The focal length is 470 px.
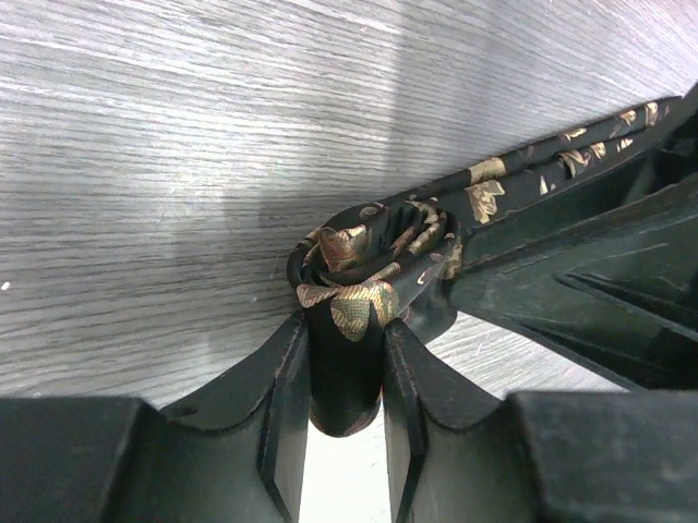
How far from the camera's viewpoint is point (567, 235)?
142 mm

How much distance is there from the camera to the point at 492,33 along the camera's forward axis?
8.08 inches

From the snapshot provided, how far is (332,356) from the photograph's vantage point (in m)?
0.125

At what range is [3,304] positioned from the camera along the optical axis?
0.356 ft

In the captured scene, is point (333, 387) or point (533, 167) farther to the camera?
point (533, 167)

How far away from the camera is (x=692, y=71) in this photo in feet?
1.325

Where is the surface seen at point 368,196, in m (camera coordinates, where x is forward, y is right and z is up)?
(0.179, 0.007, 0.025)

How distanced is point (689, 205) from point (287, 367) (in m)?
0.109

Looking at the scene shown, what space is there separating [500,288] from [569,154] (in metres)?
0.149

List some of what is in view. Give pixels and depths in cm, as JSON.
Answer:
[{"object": "small loose coil", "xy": [370, 245], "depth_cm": 13.9}]

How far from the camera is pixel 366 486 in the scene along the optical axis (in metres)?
0.226

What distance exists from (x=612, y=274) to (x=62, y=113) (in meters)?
0.153

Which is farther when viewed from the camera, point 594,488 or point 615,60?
point 615,60

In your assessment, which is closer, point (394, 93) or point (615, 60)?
point (394, 93)

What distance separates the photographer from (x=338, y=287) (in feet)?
0.409

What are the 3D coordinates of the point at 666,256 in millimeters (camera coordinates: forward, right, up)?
(132, 90, 1)

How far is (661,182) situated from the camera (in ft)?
0.536

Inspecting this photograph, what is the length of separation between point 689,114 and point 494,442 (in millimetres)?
165
